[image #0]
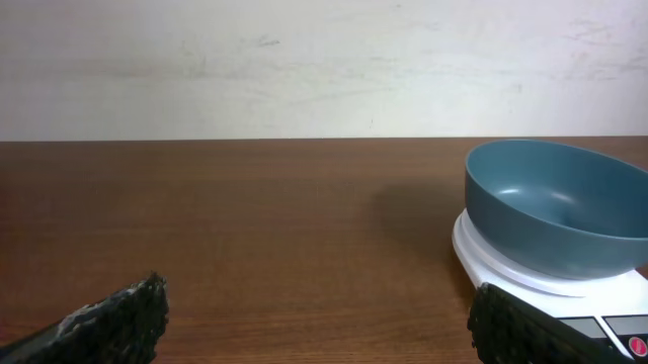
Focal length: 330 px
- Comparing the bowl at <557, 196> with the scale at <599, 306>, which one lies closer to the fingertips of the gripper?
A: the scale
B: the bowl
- A: the scale
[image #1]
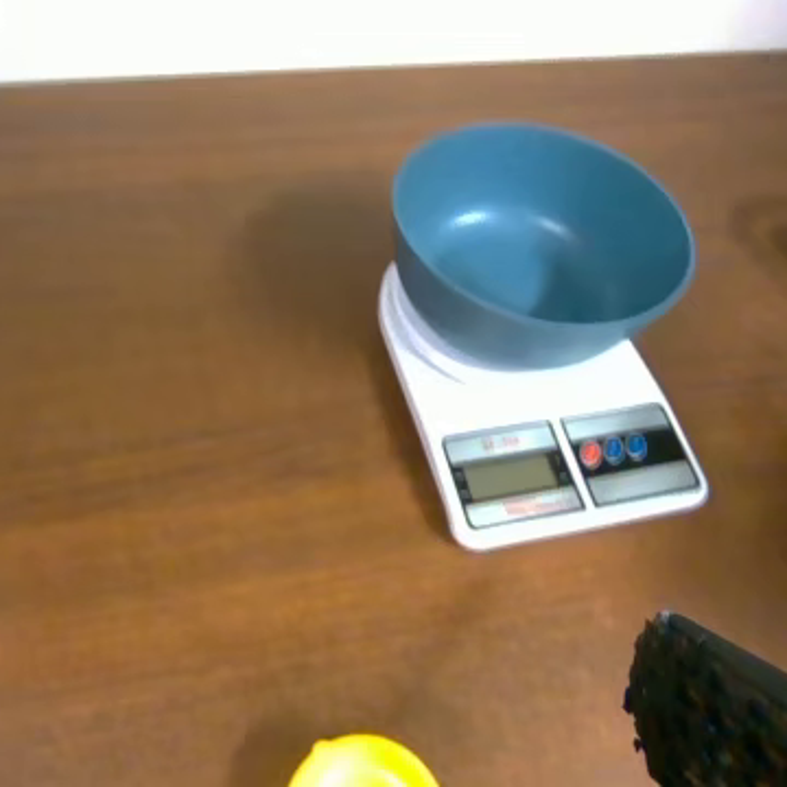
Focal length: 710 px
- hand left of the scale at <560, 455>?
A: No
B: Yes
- B: Yes
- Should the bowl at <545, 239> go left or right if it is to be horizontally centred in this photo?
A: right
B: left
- B: left
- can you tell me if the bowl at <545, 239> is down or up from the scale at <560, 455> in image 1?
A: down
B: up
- B: up
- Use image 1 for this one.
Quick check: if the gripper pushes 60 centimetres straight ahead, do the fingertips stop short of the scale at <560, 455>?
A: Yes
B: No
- B: No
